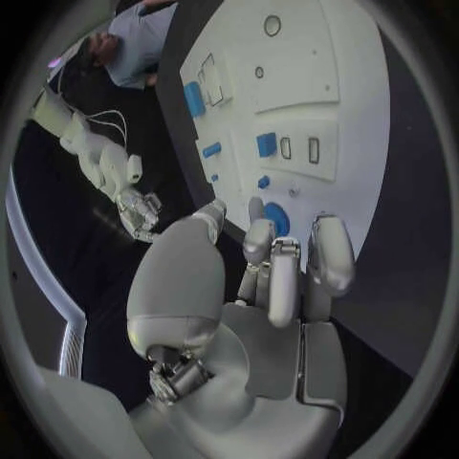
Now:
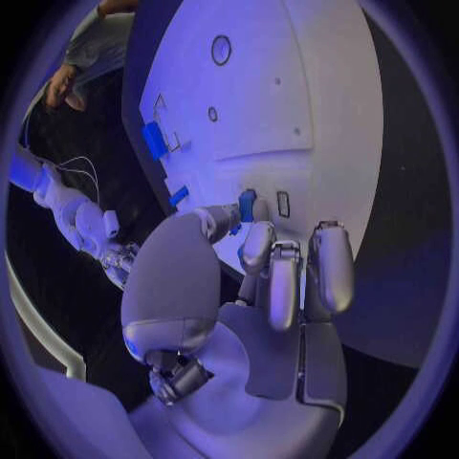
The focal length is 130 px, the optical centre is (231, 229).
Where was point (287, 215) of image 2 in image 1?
[316, 161]
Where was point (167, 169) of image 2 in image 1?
[200, 129]
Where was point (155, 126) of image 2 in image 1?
[196, 86]
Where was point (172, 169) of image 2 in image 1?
[207, 127]
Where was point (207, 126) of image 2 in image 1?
[253, 82]
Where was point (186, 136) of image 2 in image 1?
[231, 90]
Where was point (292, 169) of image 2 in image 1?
[322, 119]
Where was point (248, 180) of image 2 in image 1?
[282, 129]
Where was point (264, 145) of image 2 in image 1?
[301, 98]
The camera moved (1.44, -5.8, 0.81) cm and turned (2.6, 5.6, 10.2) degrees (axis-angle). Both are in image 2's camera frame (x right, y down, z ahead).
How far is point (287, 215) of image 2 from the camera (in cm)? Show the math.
In image 1: (316, 161)
Lens distortion: too large to triangulate
Depth: about 12.1 cm
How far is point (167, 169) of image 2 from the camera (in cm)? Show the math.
In image 1: (200, 129)
Lens distortion: too large to triangulate
Depth: about 27.1 cm
